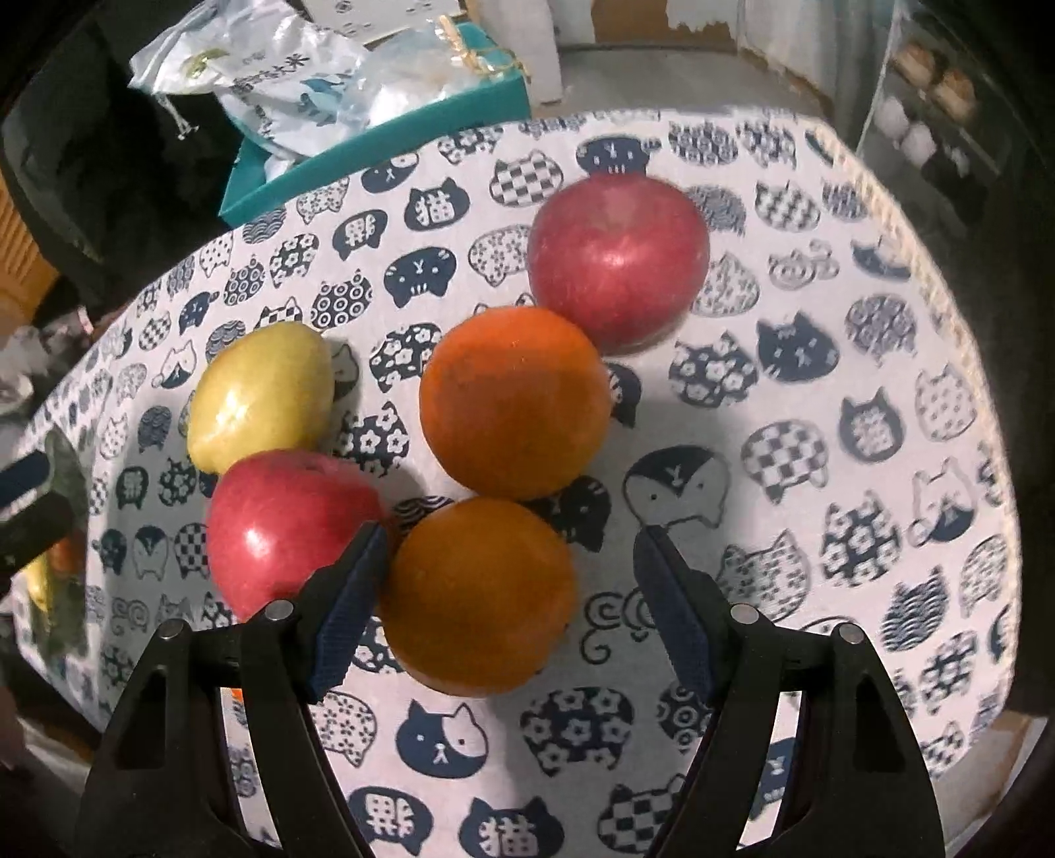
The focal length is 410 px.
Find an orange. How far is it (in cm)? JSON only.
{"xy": [514, 400], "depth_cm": 11.6}
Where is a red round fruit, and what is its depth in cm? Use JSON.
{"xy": [617, 248], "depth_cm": 12.1}
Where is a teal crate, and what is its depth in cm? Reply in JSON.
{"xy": [492, 102], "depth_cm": 29.8}
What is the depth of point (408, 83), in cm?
30.2
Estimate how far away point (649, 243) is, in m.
0.119
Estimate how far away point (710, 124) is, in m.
0.169
